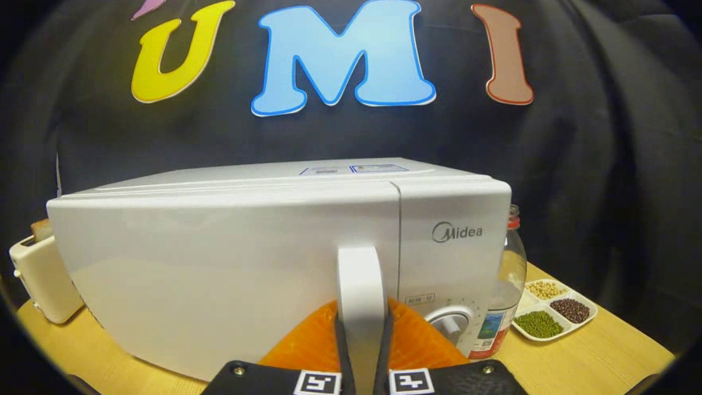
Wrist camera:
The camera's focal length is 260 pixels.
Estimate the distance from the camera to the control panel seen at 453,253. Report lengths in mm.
The control panel seen at 453,253 sits about 136 mm away.
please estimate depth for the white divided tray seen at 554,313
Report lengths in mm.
Around 251 mm.
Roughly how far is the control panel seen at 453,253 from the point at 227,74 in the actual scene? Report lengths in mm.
550 mm or so.
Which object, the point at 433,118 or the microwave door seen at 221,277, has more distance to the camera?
The point at 433,118 is the farther one.
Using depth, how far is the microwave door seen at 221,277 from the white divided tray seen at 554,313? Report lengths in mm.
Close to 402 mm.
